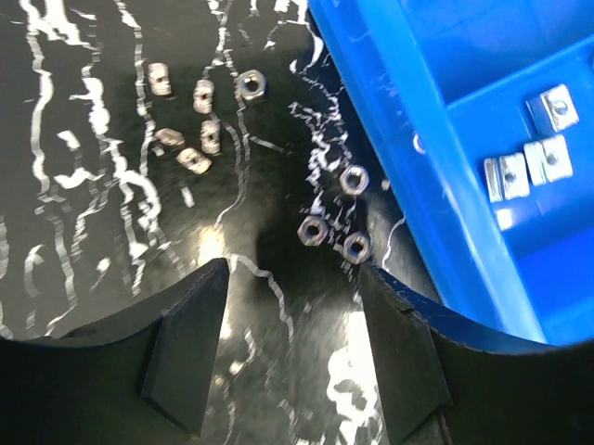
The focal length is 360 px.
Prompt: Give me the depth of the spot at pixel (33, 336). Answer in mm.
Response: 200

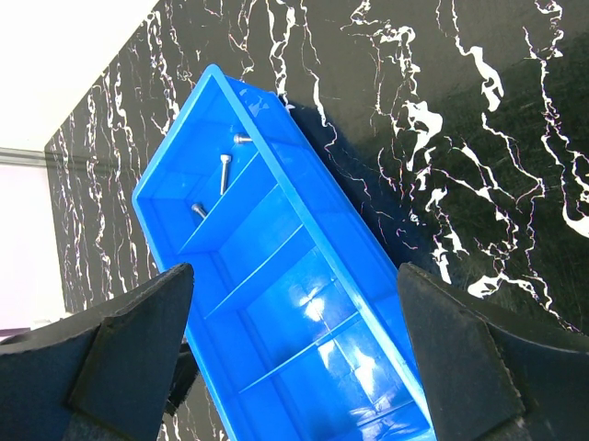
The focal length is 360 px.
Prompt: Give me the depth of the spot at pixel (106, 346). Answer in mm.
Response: 87

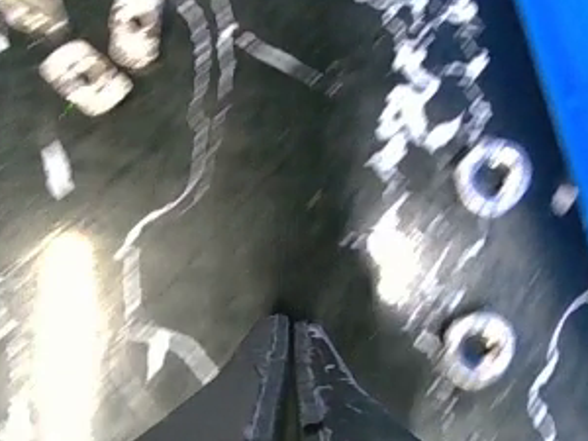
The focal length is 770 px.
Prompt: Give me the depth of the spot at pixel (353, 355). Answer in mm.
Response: 121

